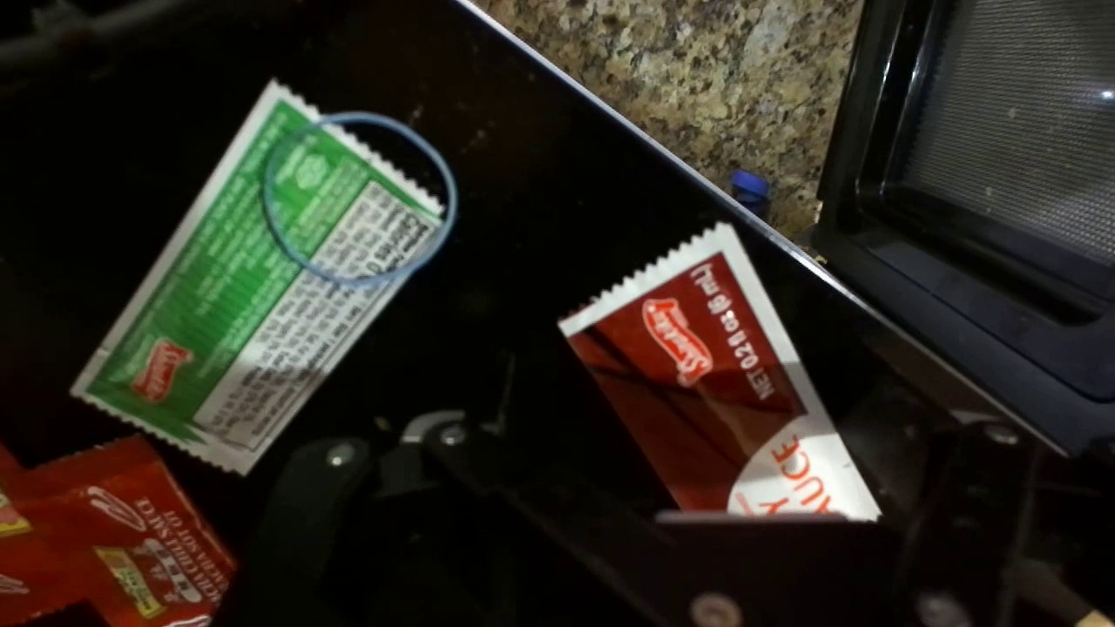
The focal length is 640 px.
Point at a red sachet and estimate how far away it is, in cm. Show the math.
Pixel: (679, 340)
Opposite edges: (643, 451), (803, 368)
Size in pixels = √((803 - 643)² + (451 - 368)²) = 180 px
Real size ≈ 4.5 cm
Distance = focal length · real size / size in pixels = 640 · 4.5 / 180 = 16.0 cm
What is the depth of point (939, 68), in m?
0.323
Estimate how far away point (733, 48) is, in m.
0.395
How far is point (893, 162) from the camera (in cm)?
34.9
